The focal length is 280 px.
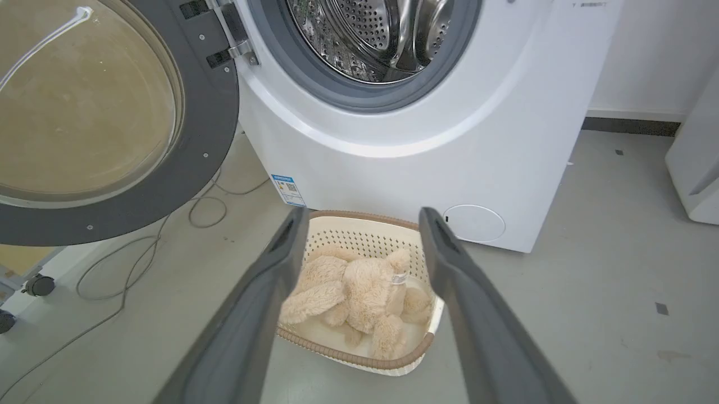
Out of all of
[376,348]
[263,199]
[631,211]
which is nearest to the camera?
[376,348]

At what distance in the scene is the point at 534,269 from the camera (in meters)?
0.546

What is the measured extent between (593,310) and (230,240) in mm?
841

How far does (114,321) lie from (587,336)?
101.2 cm

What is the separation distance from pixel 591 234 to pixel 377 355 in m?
0.520

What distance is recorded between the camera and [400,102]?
1.440ft

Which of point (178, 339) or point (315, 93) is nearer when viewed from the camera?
point (315, 93)

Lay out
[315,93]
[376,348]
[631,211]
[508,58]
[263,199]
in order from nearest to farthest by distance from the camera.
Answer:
[508,58] < [376,348] < [315,93] < [631,211] < [263,199]

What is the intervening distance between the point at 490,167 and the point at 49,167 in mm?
647

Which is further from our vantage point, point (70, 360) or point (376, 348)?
point (70, 360)

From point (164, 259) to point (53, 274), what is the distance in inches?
15.51

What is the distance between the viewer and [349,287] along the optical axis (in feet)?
1.533

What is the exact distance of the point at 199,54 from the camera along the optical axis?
1.389 feet

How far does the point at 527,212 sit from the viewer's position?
470 mm

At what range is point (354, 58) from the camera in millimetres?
781

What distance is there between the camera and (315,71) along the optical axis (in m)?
0.495

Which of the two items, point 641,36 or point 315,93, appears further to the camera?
point 641,36

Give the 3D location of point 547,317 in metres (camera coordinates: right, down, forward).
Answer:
(0.338, 0.213, 0.480)

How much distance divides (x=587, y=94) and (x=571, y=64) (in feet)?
0.142

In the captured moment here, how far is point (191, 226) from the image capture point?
86.3 centimetres

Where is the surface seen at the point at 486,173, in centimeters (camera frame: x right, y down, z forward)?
(20.9, -4.0, 44.6)

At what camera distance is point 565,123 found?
0.346m

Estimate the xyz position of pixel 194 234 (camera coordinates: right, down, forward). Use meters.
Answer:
(-0.498, 0.111, 0.831)
